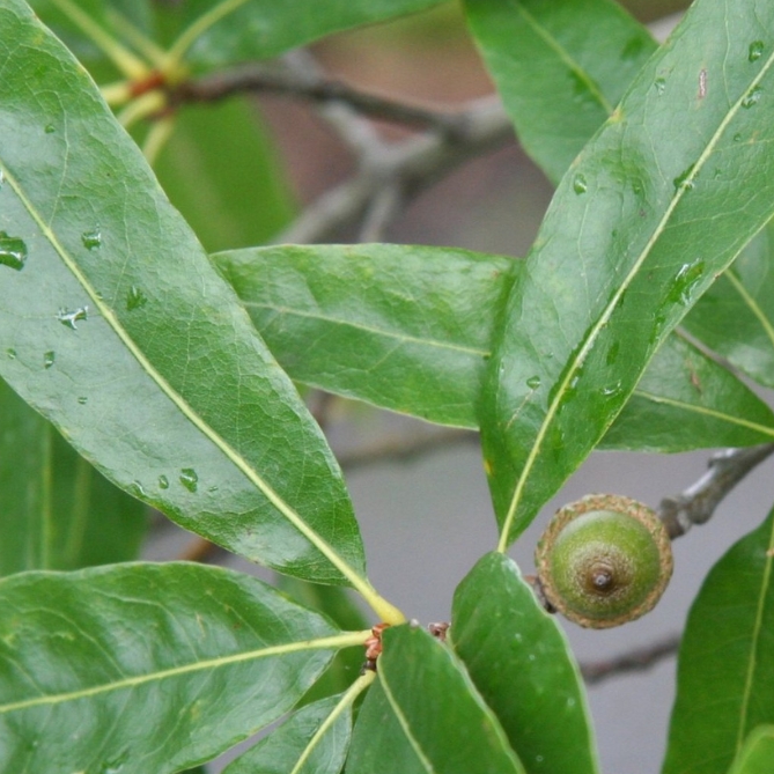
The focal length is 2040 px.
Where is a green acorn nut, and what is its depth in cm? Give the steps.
Pixel: (604, 561)
Edges: (543, 589), (666, 533)
Span in the image = √((666 − 543)² + (589 − 533)²) = 135 px
Actual span ≈ 1.4 cm
Depth = focal length × actual span ÷ span in the image = 2040 × 1.4 ÷ 135 = 21.2 cm
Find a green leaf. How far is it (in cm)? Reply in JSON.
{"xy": [58, 237], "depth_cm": 21.3}
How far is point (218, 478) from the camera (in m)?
0.215
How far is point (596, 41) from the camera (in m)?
0.245
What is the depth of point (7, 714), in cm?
20.7
